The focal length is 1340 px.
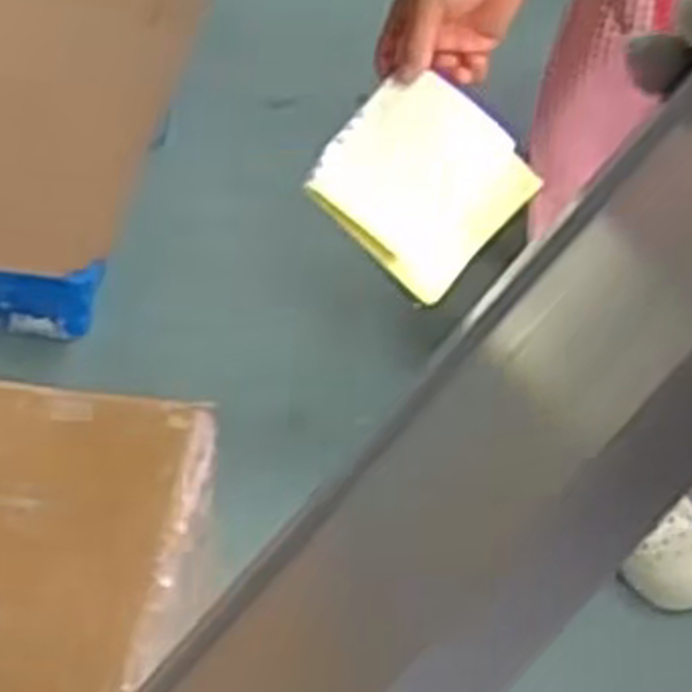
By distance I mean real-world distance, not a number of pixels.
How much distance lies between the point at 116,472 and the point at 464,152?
1.159ft

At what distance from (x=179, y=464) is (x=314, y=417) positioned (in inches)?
33.94

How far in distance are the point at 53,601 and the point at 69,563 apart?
0.105 ft

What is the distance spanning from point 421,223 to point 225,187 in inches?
45.76

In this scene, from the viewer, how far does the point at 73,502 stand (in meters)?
0.977

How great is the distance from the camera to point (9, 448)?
1002 millimetres

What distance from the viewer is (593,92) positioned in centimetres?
118.8

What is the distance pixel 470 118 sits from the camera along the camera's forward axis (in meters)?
1.018

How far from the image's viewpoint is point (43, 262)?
2.488 metres

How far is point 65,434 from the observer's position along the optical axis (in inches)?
39.94

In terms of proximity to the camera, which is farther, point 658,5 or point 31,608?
point 658,5

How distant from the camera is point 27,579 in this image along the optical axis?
0.937 meters

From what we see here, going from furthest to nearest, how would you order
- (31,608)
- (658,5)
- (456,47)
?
1. (658,5)
2. (456,47)
3. (31,608)

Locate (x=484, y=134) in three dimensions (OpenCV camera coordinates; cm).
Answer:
(10.4, -15.8, 102.0)

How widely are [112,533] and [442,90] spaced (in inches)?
16.06

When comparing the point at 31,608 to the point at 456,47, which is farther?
the point at 456,47

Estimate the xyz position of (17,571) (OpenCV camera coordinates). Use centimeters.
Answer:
(-23.3, 16.0, 94.0)

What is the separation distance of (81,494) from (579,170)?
21.22 inches

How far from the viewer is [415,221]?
1.003m

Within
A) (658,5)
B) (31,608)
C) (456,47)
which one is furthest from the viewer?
(658,5)

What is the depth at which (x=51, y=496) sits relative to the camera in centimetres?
98.0

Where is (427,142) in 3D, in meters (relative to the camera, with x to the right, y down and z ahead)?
(0.061, -0.151, 1.007)

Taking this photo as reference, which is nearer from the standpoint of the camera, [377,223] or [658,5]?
[377,223]
